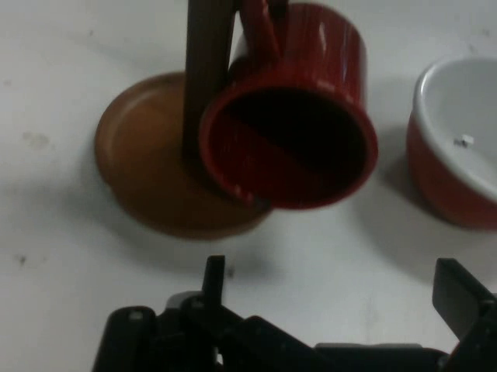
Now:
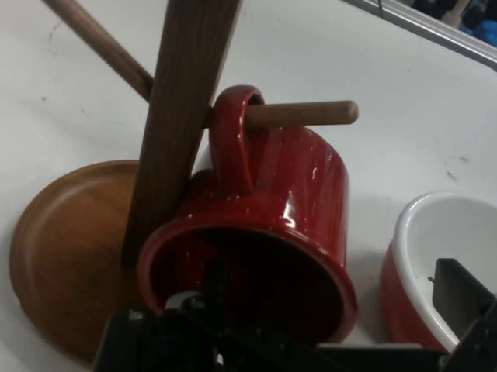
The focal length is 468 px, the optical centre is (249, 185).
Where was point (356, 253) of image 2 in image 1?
[382, 128]
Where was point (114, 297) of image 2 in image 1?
[182, 180]
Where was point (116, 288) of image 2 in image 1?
[182, 174]
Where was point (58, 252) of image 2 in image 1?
[132, 151]
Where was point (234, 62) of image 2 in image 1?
out of view
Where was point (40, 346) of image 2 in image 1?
[133, 220]
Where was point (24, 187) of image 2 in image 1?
[93, 107]
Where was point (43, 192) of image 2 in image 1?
[110, 107]
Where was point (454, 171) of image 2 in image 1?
[476, 45]
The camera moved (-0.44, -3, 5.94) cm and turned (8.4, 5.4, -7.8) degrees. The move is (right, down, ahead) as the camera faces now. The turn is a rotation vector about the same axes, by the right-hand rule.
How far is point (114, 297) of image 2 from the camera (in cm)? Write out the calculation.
Match in image 1: (182, 180)
Lens distortion: small
Corrected for the turn = (182, 180) rotated by (-8.4, -5.4, 7.8) degrees = (132, 237)
Parallax in y = 237 − 297 = -60 px
Pixels from centre = 237 − 185 = 52 px
Depth = (focal length × move down − pixels from centre × move ahead) / parallax = (468 × (-3) − 52 × 5.94) / (-60) = (-1404 − 308.88) / (-60) = -1712.88 / (-60) = 28.5 cm
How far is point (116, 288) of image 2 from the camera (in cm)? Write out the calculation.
Match in image 1: (182, 174)
Lens distortion: small
Corrected for the turn = (182, 174) rotated by (-8.4, -5.4, 7.8) degrees = (133, 231)
Parallax in y = 231 − 288 = -57 px
Pixels from centre = 231 − 185 = 46 px
Depth = (focal length × move down − pixels from centre × move ahead) / parallax = (468 × (-3) − 46 × 5.94) / (-57) = (-1404 − 273.24) / (-57) = -1677.24 / (-57) = 29.4 cm
